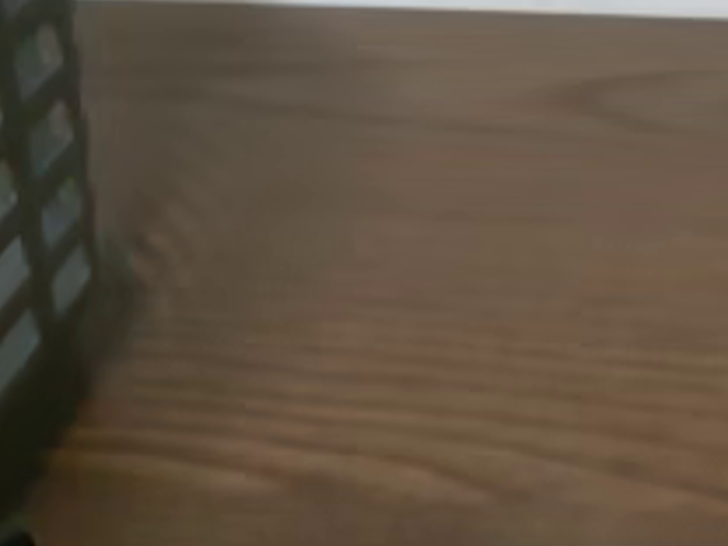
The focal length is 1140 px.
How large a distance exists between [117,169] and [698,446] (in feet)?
0.918

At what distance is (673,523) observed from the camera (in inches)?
12.22

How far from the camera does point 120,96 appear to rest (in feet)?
1.837

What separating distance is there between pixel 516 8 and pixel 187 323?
0.944 feet

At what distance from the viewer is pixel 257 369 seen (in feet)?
1.264

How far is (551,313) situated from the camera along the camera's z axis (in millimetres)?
392

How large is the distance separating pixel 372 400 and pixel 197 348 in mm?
67

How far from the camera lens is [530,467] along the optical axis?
1.099 ft

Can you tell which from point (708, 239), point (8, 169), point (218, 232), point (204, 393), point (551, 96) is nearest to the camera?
point (8, 169)

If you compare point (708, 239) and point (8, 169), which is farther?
point (708, 239)

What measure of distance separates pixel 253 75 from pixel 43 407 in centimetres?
25.5

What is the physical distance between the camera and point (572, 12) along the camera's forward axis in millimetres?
597

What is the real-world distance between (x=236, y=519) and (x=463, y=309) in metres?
0.110

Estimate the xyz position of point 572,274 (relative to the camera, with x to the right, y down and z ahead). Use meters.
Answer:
(0.076, 0.001, 0.408)

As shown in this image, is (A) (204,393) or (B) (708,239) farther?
(B) (708,239)

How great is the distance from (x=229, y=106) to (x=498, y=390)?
23.7 centimetres

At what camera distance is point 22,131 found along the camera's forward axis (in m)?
0.304

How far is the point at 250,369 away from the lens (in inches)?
15.19

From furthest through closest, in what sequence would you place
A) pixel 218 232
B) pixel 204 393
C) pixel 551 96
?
pixel 551 96
pixel 218 232
pixel 204 393

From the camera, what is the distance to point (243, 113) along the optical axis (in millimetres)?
536

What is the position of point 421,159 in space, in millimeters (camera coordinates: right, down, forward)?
(26, -49, 488)

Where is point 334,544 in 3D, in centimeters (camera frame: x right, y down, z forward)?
(-0.6, 7.3, 32.2)
